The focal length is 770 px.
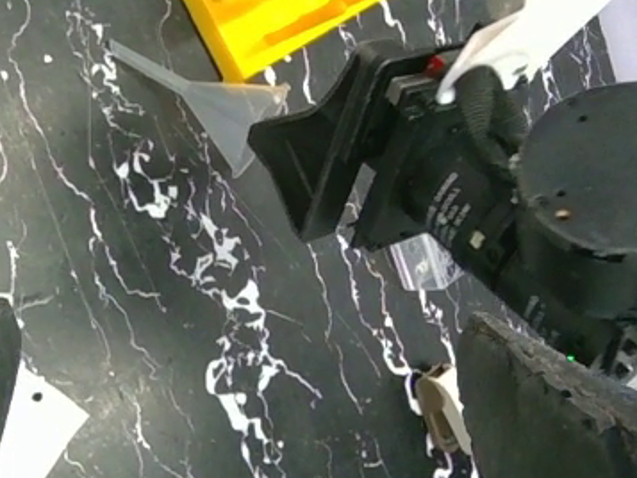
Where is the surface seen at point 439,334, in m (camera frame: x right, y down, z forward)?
(0.090, 0.072, 0.595)

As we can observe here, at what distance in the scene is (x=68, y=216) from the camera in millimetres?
410

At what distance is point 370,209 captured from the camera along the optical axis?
1.122 ft

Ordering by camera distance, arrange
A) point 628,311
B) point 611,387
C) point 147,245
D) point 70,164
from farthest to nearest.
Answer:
point 147,245 > point 70,164 > point 628,311 > point 611,387

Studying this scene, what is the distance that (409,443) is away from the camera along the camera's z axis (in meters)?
0.57

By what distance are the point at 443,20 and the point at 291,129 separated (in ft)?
0.99

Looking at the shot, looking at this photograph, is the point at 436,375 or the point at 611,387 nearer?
the point at 611,387

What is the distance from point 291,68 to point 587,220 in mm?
327

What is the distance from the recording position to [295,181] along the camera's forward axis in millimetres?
379

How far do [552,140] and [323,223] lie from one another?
0.14 meters

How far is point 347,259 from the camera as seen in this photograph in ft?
1.77

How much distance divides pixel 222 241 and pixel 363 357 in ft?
0.46

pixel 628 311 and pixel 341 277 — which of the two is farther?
pixel 341 277

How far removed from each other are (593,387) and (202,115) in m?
0.39

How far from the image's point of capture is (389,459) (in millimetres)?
553

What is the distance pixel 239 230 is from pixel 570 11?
0.25 metres

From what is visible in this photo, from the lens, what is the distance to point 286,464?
494mm

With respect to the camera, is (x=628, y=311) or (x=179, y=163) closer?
(x=628, y=311)

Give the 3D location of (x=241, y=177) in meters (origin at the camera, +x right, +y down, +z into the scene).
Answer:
(-0.049, -0.039, 0.486)

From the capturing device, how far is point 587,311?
0.26 m

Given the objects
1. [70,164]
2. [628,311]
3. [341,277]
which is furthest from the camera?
[341,277]

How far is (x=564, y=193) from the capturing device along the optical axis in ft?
0.75

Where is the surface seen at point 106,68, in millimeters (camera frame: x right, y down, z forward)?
(-121, -97, 429)
